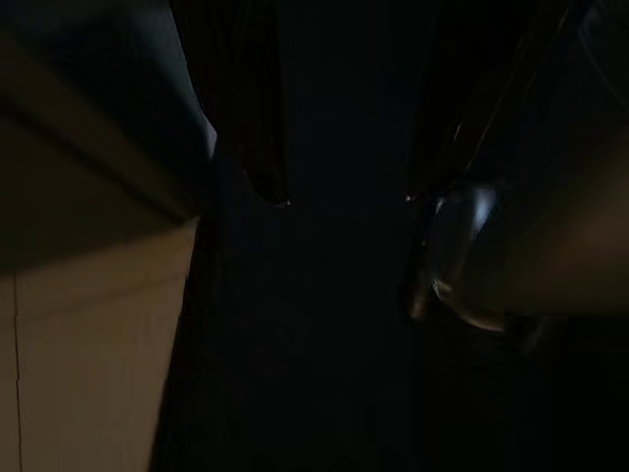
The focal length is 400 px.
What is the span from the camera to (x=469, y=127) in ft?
0.241

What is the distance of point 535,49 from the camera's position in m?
0.068

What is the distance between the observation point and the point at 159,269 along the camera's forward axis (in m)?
0.850

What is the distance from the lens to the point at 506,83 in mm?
66

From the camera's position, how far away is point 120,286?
2.745ft

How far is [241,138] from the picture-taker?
7.7cm

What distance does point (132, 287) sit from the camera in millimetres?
837

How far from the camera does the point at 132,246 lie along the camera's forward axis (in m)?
0.861

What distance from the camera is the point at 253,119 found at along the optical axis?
0.074 meters
